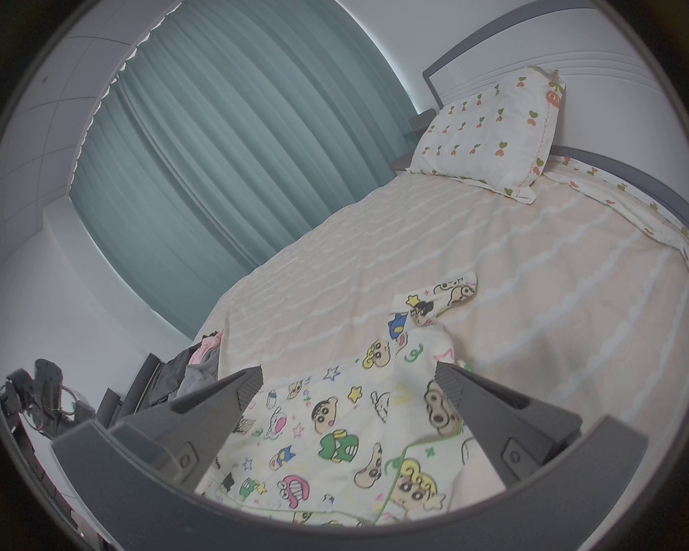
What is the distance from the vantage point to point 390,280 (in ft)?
1.187

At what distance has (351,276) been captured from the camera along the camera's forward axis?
456mm

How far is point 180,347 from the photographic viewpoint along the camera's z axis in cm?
177.6

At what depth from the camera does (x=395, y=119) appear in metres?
1.031

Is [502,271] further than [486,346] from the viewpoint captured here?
Yes

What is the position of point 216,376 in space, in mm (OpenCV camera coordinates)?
(-403, 316, 470)

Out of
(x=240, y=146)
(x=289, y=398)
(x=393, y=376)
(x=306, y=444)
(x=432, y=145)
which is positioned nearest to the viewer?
(x=393, y=376)

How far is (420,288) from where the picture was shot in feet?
0.989

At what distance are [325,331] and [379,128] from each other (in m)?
1.363

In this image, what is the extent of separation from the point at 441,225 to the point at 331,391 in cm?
40.2

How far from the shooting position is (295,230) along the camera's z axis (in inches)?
55.00

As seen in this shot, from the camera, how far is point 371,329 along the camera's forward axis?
299 mm

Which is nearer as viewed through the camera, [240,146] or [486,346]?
[486,346]

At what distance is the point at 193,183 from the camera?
1.076 m

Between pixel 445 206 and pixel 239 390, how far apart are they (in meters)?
0.537

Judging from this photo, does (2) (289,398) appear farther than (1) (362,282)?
No

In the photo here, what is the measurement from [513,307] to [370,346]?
0.678ft

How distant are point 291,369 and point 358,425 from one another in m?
0.188

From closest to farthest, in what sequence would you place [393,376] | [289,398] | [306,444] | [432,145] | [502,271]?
[393,376] → [306,444] → [502,271] → [289,398] → [432,145]

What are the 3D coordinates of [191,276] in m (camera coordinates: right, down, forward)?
(-1.541, 0.003, 1.539)

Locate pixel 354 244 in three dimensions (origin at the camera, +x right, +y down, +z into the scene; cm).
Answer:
(3.3, -9.8, 57.7)

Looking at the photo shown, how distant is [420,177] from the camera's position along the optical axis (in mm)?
708

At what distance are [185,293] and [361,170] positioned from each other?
212.3 cm
